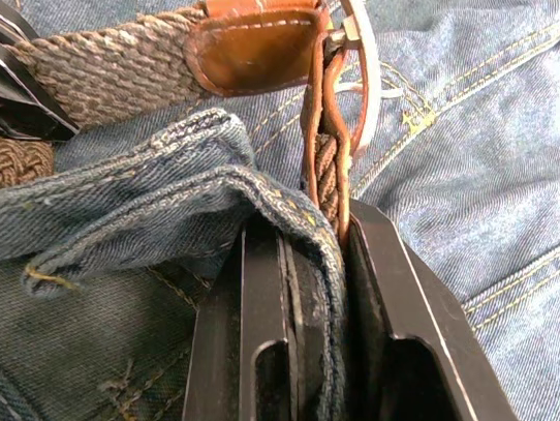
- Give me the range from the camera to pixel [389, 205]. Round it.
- 13 cm
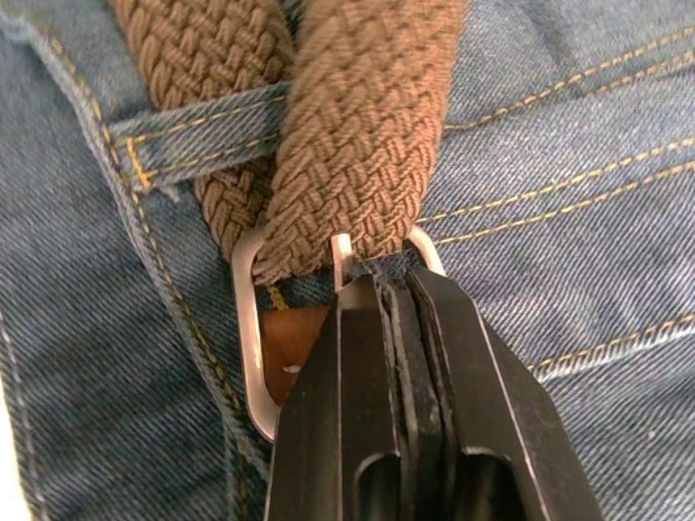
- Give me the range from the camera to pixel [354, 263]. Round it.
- 10 cm
